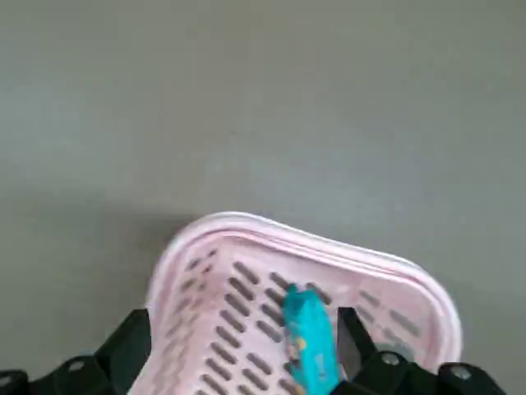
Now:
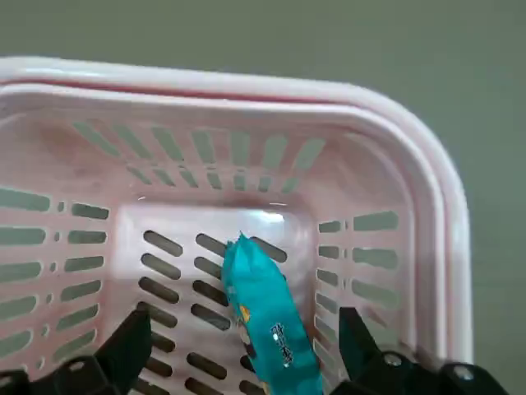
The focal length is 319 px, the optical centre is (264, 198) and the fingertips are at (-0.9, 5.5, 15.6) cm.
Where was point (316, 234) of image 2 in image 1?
[355, 292]
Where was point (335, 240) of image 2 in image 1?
[372, 311]
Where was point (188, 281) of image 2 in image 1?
[259, 303]
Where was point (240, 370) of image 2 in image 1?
[283, 372]
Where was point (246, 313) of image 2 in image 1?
[305, 345]
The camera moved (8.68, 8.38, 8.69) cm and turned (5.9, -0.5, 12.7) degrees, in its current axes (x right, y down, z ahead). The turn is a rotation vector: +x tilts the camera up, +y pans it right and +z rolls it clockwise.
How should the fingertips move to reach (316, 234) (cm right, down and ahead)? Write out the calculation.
Match in image 1: (355, 292)
Lens distortion: small
With the camera's turn undone = (355, 292) rotated by (-5.9, 0.5, -12.7) degrees = (384, 305)
Shift in y = 305 - 234 = 71 px
Pixels from centre = 305 - 198 = 107 px
Depth = (focal length * move down - pixels from centre * move ahead) / shift = (319 * 8.38 - 107 * 8.69) / 71 = (2673.22 - 929.83) / 71 = 1743.39 / 71 = 24.6 cm
Right of the camera = (x - centre x) * depth / focal length = (316 - 264) * 24.6 / 319 = 4.0 cm
Down from the camera = (y - centre y) * depth / focal length = (234 - 198) * 24.6 / 319 = 2.8 cm
From the fingertips = (right, down, depth) - fingertips = (4.0, 2.8, 24.6) - (-0.9, 5.5, 15.6) = (4.9, -2.7, 9.0) cm
Between the fingers? no
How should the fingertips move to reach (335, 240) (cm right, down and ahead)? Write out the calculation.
Match in image 1: (372, 311)
Lens distortion: small
With the camera's turn undone = (372, 311) rotated by (-5.9, 0.5, -12.7) degrees = (406, 321)
Shift in y = 321 - 240 = 81 px
Pixels from centre = 321 - 198 = 123 px
Depth = (focal length * move down - pixels from centre * move ahead) / shift = (319 * 8.38 - 123 * 8.69) / 81 = (2673.22 - 1068.87) / 81 = 1604.35 / 81 = 19.8 cm
Right of the camera = (x - centre x) * depth / focal length = (335 - 264) * 19.8 / 319 = 4.4 cm
Down from the camera = (y - centre y) * depth / focal length = (240 - 198) * 19.8 / 319 = 2.6 cm
From the fingertips = (right, down, depth) - fingertips = (4.4, 2.6, 19.8) - (-0.9, 5.5, 15.6) = (5.3, -2.9, 4.2) cm
Between the fingers? no
